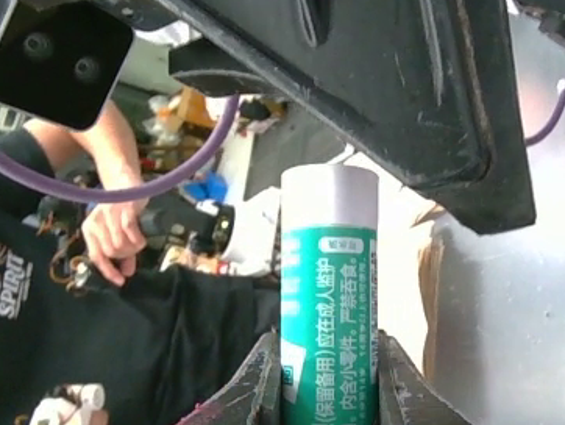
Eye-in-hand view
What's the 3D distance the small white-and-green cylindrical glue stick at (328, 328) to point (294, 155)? 3.393 metres
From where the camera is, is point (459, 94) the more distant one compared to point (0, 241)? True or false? false
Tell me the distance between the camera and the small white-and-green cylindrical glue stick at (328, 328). 0.113 metres
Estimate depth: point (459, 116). 0.099 metres
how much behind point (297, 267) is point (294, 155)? 3.372 metres
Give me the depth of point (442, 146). 0.100 metres
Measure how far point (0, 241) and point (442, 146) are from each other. 1.007 metres
